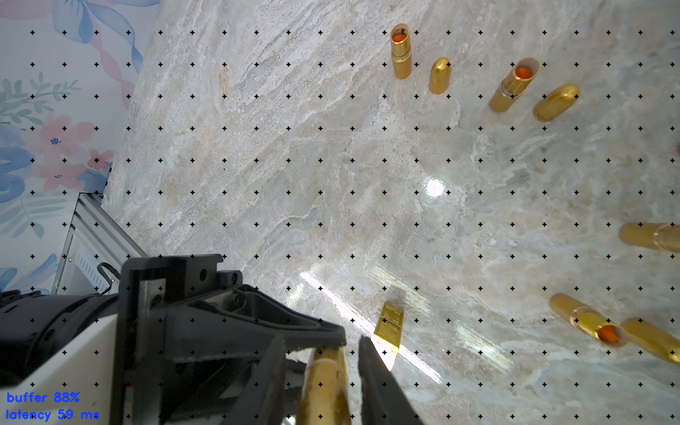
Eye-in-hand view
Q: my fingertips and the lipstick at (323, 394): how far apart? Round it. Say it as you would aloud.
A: Two centimetres
